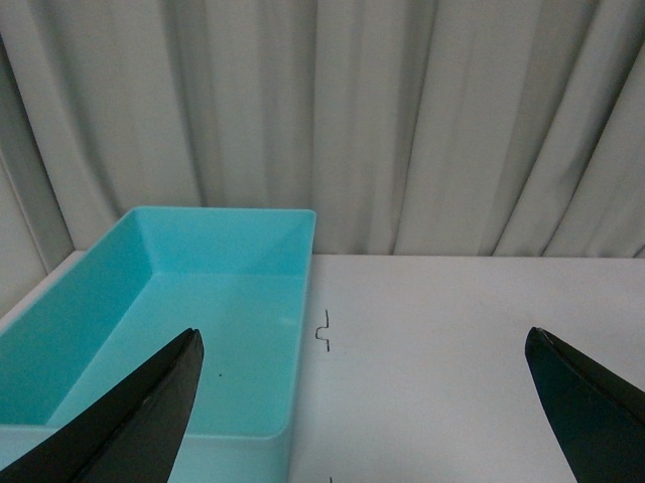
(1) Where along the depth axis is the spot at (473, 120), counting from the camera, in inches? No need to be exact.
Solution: The spot at (473, 120) sits about 19in away.
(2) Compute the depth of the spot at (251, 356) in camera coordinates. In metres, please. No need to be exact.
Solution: 0.43m, roughly.
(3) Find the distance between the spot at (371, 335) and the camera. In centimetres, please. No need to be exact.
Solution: Maybe 47cm.
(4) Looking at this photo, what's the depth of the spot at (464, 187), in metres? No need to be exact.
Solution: 0.54m or so.
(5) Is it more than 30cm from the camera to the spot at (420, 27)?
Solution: Yes
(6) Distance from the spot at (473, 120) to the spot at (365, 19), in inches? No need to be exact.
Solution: The distance is about 7in.
